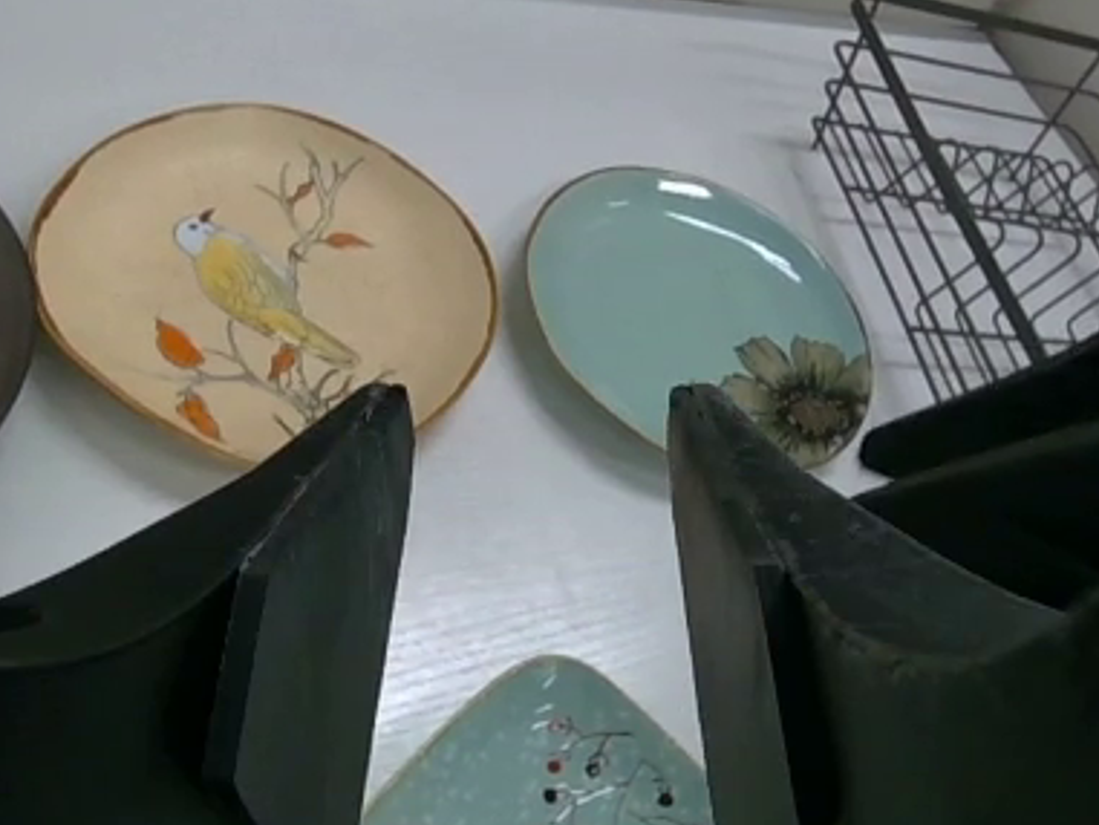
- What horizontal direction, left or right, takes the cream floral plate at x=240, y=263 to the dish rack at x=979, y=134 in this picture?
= right
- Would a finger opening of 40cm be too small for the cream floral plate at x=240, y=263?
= No
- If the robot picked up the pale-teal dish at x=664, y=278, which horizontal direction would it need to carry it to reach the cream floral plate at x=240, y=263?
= left
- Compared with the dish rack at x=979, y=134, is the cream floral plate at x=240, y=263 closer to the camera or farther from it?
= closer
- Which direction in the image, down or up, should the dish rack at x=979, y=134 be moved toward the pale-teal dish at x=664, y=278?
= down
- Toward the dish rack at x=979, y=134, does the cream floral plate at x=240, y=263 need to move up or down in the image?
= up
